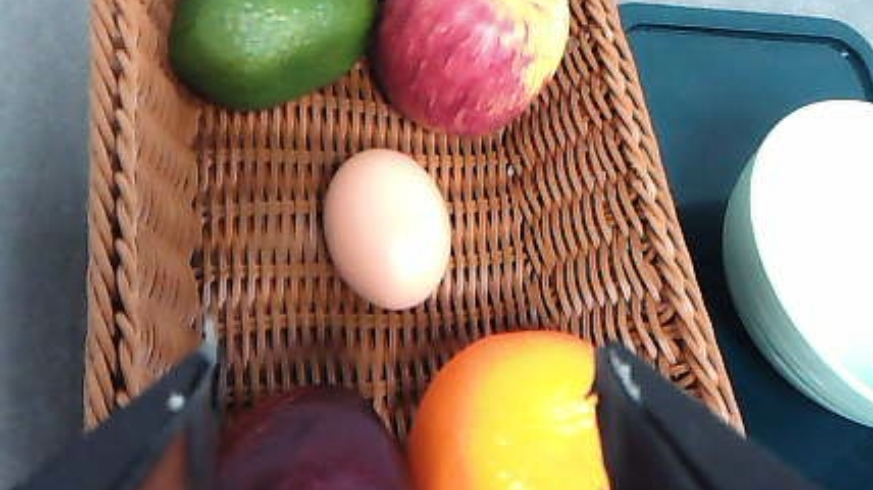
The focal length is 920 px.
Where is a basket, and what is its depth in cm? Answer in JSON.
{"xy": [149, 174], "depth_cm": 29.4}
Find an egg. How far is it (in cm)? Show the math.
Location: (386, 231)
Edge pixels: (387, 150), (387, 309)
Span in the image = 309 - 150 = 159 px
Actual span ~ 5.6 cm
Depth = focal length * actual span / span in the image = 920 * 5.6 / 159 = 32.4 cm
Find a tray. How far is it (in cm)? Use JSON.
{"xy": [719, 90], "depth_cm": 45.6}
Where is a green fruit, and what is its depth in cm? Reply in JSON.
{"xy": [272, 23], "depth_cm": 31.8}
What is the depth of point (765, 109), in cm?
46.0
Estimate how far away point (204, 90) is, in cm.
33.0
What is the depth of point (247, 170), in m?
0.346
